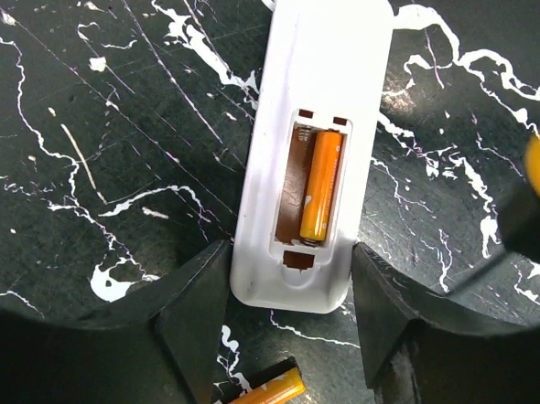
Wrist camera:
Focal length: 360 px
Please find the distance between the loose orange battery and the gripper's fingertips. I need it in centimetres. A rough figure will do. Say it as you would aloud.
six centimetres
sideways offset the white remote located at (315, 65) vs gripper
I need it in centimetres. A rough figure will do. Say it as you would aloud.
right one centimetre
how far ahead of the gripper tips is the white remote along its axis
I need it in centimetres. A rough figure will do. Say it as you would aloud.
five centimetres
